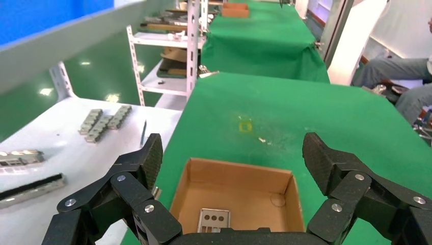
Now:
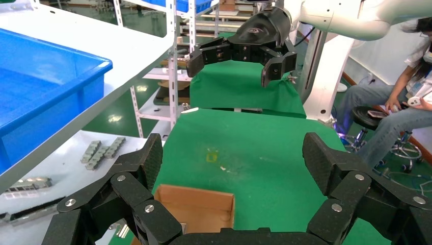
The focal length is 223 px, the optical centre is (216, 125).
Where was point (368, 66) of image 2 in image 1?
[384, 41]
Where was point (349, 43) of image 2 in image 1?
[381, 7]
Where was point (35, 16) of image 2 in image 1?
out of view
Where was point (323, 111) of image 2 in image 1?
hidden
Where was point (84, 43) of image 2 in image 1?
out of view
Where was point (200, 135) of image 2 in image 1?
[226, 100]
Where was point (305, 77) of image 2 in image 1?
[325, 48]
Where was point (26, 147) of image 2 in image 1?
out of view
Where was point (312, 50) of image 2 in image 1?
[335, 17]
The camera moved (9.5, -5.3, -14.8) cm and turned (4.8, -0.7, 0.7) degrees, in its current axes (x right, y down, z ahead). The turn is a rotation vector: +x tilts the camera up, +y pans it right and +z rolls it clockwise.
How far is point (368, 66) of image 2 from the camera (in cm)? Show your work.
Same point in image 1: (384, 41)
Lens distortion: small
With the camera's turn undone = (384, 41) rotated by (-4.8, 0.7, -0.7) degrees = (383, 59)
Shift in x = 383 − 368 = 15 px
Pixels from centre = 383 − 216 = 167 px
Depth = (focal length × move right − pixels from centre × move ahead) ÷ shift = (223 × 9.5 − 167 × (-14.8)) ÷ 15 = (2118.5 − (-2471.6)) ÷ 15 = 4590.1 ÷ 15 = 306.0 cm
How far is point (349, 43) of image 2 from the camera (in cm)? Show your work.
Same point in image 1: (381, 7)
Lens distortion: small
With the camera's turn undone = (381, 7) rotated by (-4.8, 0.7, -0.7) degrees = (377, 27)
Shift in x = 377 − 349 = 28 px
Pixels from centre = 377 − 216 = 161 px
Depth = (focal length × move right − pixels from centre × move ahead) ÷ shift = (223 × 9.5 − 161 × (-14.8)) ÷ 28 = (2118.5 − (-2382.8)) ÷ 28 = 4501.3 ÷ 28 = 160.8 cm
